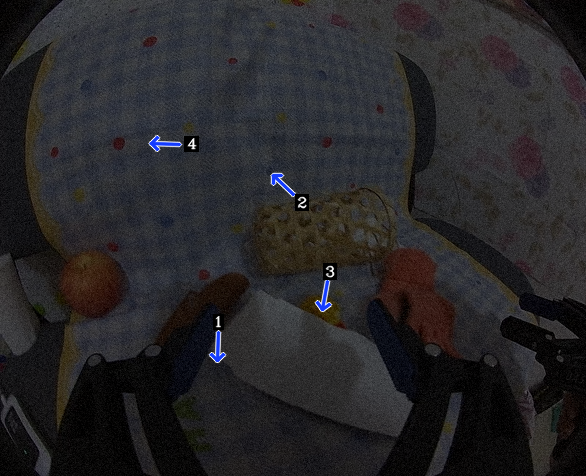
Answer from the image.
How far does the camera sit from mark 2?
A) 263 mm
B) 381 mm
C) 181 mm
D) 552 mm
A
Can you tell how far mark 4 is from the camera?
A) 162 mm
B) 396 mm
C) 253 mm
A
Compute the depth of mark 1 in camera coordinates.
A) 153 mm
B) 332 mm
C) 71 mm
A
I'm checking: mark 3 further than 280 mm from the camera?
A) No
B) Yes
A
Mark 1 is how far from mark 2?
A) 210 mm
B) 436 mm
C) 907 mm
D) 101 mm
A
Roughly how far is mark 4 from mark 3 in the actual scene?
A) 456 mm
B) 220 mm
B
